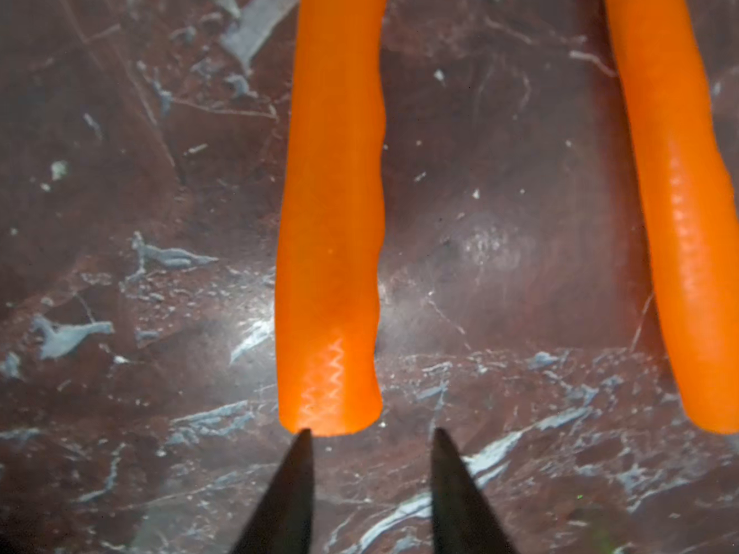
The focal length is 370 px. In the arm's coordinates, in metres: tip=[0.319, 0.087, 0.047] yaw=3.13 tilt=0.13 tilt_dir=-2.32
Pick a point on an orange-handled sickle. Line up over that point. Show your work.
Orange-handled sickle: at (713, 322)
Where the gripper would land: (365, 351)
Offset right in the image ≈ 0.103 m
Offset up in the image ≈ 0.019 m
Image right, in the arm's axes = (cos(yaw), sin(yaw)) = (cos(3.13), sin(3.13)) = (-1.000, 0.012)
Image up, in the arm's axes = (-sin(yaw), cos(yaw)) = (-0.012, -1.000)
Move = offset right · image right + offset up · image up = 0.103 · (-1.000, 0.012) + 0.019 · (-0.012, -1.000) = (-0.103, -0.018) m
New position = tip + move = (0.319, 0.087) + (-0.103, -0.018) = (0.216, 0.069) m
Length of the move = √((-0.103)² + (-0.018)²) = 0.105 m
Lined up to begin with (within 0.02 m)? 0.105 ≥ 0.02, so no
